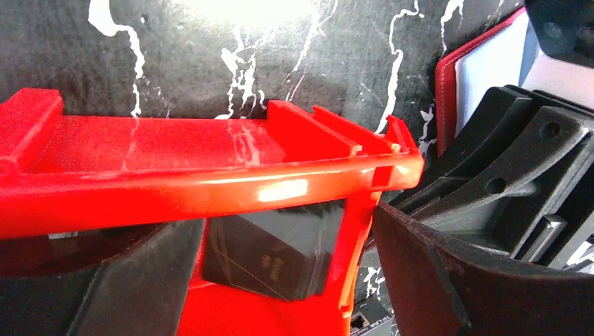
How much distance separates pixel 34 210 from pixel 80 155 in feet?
0.117

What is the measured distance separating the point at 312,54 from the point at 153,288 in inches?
4.67

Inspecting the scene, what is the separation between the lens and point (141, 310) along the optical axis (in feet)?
0.288

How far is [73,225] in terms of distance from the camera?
6.6 cm

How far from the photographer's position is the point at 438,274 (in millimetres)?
82

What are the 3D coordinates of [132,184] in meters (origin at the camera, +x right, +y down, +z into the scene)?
(-0.036, 0.003, 0.068)

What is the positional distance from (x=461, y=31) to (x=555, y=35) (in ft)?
0.151

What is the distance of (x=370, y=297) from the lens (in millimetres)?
267

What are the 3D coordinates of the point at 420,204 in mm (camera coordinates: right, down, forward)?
(74, 19, 173)

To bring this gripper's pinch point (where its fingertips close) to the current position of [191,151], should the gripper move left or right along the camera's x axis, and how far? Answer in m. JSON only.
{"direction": "left", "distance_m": 0.033}

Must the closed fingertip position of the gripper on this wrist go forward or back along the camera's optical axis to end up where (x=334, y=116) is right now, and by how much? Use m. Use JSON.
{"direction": "back", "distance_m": 0.021}

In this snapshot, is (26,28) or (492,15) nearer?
(26,28)

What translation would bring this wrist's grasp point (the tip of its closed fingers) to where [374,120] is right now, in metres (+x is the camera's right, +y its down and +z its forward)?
(0.052, -0.048, 0.032)

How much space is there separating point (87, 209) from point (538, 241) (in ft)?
0.633

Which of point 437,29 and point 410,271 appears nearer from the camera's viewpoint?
point 410,271

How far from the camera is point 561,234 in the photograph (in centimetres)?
15.2

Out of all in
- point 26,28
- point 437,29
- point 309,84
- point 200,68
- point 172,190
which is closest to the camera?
point 172,190

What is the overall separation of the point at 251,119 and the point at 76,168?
0.253 ft

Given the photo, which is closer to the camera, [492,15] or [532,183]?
[532,183]

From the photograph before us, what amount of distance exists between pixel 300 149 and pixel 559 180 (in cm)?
12.1

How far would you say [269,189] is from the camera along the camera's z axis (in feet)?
0.273

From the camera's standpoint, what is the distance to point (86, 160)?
0.297 ft

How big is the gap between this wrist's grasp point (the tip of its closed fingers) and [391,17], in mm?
112

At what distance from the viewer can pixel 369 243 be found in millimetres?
170

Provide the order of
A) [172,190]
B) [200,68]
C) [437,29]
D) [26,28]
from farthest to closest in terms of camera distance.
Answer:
1. [437,29]
2. [200,68]
3. [26,28]
4. [172,190]

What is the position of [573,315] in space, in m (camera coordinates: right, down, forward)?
(0.044, 0.023, 0.047)

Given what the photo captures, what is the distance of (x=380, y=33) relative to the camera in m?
0.157
